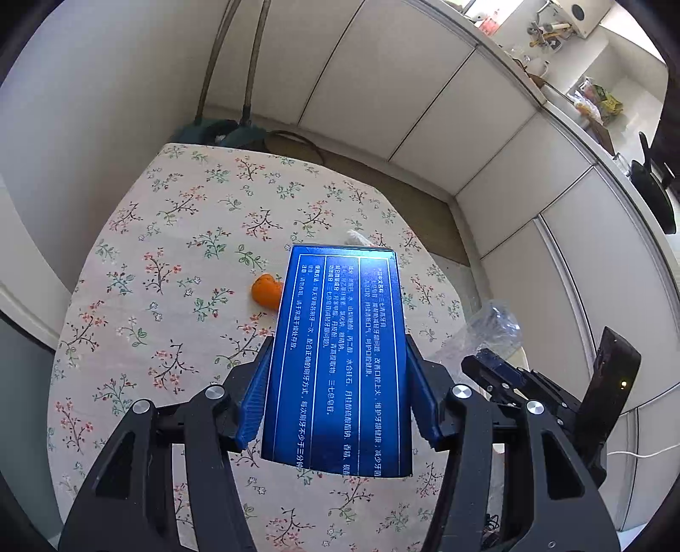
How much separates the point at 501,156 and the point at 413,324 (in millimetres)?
975

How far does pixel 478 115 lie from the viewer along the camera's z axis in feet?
2.53

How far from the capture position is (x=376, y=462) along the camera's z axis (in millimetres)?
77

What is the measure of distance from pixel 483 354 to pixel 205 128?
0.87 m

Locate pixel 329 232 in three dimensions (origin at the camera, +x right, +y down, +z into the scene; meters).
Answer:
(-0.016, -0.069, 0.393)

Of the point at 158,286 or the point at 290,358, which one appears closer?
the point at 290,358

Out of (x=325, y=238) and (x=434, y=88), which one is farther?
(x=434, y=88)

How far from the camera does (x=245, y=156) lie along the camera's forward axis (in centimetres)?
38.6

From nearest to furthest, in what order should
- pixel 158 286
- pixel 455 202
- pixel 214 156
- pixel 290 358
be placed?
pixel 290 358
pixel 158 286
pixel 214 156
pixel 455 202

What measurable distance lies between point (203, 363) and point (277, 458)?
19.7cm

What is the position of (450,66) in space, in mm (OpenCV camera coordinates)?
(379, -725, 616)

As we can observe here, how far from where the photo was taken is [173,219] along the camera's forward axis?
0.29 m

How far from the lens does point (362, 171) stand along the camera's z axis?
3.356ft

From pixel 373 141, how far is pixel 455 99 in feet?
1.22

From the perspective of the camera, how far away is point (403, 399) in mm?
92

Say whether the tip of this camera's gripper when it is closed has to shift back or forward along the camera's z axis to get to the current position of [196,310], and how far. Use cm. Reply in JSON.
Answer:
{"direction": "forward", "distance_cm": 12.7}

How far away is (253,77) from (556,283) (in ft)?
3.54

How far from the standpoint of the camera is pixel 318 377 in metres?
0.10

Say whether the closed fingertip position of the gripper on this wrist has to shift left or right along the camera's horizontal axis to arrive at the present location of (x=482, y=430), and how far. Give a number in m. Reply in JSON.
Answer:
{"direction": "right", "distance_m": 0.040}

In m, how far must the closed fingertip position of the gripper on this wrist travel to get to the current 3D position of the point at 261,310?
0.19

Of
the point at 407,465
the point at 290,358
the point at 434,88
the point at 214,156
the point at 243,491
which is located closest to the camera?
the point at 407,465

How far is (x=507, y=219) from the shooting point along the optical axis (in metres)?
0.85

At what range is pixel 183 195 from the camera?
31.5cm

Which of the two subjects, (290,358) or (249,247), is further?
(249,247)

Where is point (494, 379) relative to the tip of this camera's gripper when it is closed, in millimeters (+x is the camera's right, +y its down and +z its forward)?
(128, 50, 47)

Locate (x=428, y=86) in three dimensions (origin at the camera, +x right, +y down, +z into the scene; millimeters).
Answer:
(311, -670, 702)

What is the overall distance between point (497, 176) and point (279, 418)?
3.886 feet
